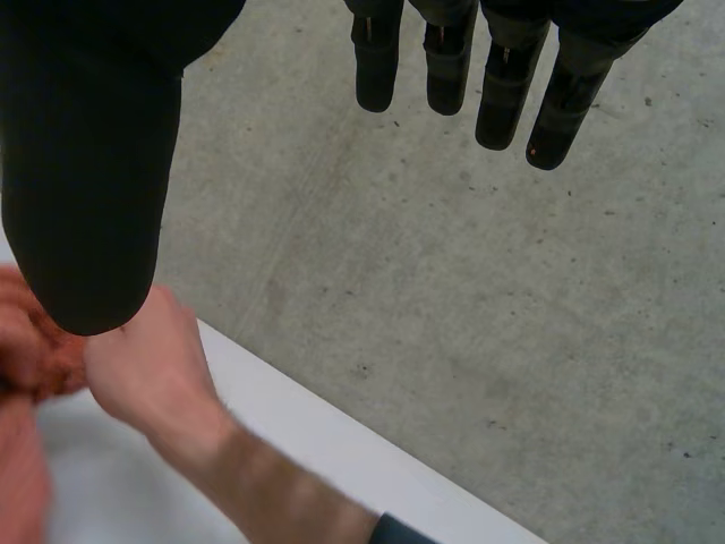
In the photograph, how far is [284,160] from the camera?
70.8cm

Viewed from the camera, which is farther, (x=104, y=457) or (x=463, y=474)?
(x=463, y=474)

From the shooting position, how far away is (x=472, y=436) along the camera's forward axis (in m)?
0.66

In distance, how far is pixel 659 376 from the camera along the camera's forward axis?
59.4 centimetres

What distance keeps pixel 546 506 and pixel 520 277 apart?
0.33 m

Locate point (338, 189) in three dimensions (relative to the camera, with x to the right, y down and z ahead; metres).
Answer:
(-0.031, -0.121, 0.689)

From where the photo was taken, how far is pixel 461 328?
65.3 centimetres

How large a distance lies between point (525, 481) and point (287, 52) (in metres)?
0.74

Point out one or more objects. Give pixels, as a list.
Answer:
- cloth [28,351]

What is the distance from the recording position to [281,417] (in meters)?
0.60

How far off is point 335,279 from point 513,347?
0.920 feet

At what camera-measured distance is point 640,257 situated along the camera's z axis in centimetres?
59.4

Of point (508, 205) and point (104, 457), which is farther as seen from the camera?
point (508, 205)

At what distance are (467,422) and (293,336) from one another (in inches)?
11.60

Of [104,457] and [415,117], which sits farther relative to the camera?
[415,117]

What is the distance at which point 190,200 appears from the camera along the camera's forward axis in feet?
2.46

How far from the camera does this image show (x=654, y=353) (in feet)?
1.95

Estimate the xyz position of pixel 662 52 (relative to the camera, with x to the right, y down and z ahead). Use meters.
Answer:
(0.398, -0.282, 0.579)
